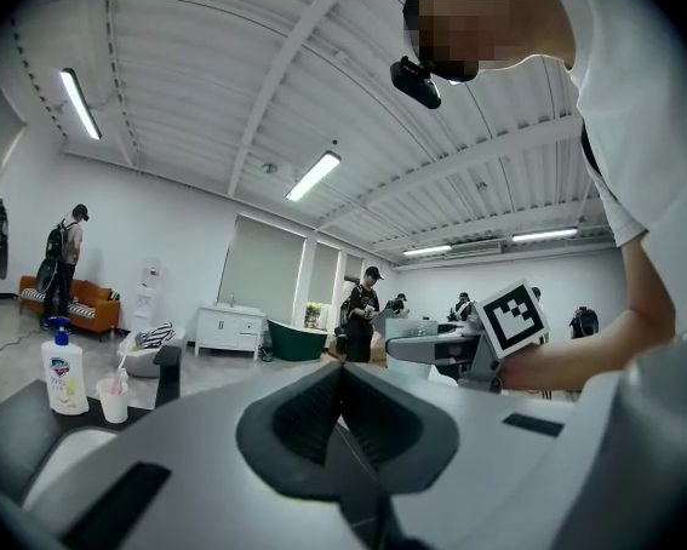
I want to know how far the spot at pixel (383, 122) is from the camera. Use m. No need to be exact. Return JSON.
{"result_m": 1.5}

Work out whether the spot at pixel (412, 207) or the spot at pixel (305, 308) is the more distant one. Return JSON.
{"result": "spot at pixel (305, 308)"}

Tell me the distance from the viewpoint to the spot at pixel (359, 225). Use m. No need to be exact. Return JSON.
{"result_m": 4.0}

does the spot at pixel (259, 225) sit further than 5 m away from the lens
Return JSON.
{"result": false}

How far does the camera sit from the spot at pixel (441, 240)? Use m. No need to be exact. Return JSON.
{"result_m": 4.0}

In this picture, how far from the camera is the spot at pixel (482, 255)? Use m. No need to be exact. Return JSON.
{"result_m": 3.7}

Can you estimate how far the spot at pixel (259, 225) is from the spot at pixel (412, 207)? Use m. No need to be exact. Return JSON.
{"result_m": 2.9}

